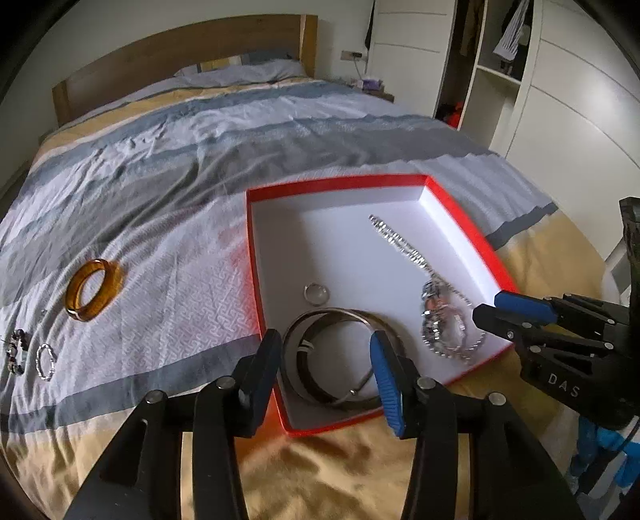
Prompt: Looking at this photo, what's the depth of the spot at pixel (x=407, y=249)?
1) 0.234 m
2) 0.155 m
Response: 1)

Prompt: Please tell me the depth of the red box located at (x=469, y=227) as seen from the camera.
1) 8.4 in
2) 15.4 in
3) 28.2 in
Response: 1)

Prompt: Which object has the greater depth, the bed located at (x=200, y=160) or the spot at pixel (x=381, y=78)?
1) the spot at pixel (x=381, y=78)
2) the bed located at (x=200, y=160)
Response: 1)

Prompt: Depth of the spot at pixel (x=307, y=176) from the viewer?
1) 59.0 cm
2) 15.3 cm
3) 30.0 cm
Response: 3)

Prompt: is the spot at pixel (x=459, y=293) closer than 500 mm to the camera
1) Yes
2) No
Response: 1)

